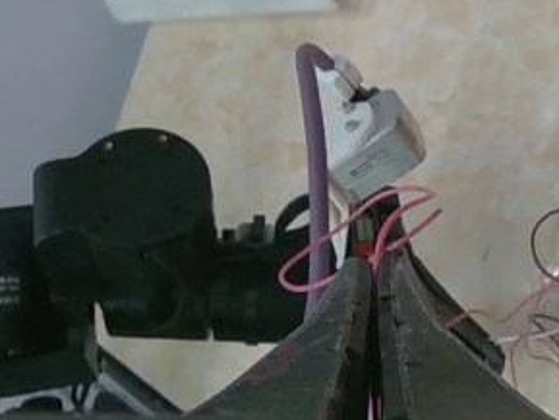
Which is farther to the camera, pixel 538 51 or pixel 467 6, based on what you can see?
pixel 467 6

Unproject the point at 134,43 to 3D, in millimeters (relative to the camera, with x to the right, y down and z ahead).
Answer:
(-170, -200, 932)

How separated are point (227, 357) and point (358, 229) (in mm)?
342

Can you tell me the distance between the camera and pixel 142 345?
0.760 metres

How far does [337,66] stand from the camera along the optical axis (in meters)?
0.332

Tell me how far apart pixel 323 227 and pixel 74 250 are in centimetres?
10.0

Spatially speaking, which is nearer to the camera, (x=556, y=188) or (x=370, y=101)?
(x=370, y=101)

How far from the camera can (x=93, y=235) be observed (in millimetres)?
309

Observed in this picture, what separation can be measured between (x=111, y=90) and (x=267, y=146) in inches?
12.89

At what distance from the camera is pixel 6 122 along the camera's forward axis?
87.2 centimetres

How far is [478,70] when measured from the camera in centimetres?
51.3

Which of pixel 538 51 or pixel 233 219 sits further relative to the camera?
pixel 233 219

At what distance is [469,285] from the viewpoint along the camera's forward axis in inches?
19.08

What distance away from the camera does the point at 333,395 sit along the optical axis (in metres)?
0.082

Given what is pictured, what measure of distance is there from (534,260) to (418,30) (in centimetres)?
20.8

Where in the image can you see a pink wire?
[383,233]

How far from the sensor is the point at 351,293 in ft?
0.386

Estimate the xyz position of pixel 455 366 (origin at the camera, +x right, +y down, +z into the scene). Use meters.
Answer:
(0.021, 0.019, 0.089)
